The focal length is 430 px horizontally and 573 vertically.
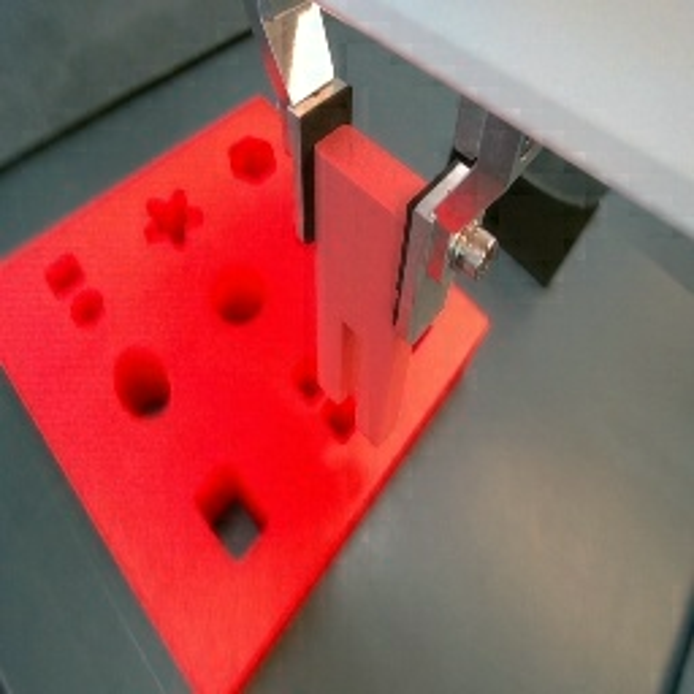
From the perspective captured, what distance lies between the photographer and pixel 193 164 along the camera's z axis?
30.4cm

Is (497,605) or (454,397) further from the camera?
(454,397)

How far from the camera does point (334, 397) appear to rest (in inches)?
7.66

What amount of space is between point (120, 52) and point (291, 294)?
0.270 metres

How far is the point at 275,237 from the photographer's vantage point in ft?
0.941

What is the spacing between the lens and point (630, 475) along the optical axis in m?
0.303

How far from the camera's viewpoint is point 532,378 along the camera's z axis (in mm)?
327

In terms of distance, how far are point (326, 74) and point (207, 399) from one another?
0.496 ft

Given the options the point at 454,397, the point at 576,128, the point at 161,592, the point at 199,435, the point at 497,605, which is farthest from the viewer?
the point at 454,397

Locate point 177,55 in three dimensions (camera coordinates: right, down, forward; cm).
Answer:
(-15.9, -21.7, 41.4)

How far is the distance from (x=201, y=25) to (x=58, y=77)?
0.459 ft

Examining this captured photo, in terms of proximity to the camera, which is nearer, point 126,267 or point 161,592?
point 161,592

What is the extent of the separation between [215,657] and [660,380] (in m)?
0.360

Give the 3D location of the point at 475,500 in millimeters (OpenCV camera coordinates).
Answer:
(91, 75, 282)

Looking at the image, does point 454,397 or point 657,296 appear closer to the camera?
point 454,397

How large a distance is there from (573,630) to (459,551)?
7.5 centimetres

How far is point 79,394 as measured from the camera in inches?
8.91

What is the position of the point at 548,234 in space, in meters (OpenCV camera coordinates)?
(0.170, -0.070, 0.342)

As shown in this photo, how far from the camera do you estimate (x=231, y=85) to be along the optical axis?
16.64 inches

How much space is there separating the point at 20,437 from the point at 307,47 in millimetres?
257

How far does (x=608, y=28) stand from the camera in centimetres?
6.2

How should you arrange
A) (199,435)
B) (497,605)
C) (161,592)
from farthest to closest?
(497,605) → (199,435) → (161,592)

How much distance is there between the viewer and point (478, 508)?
11.02 inches
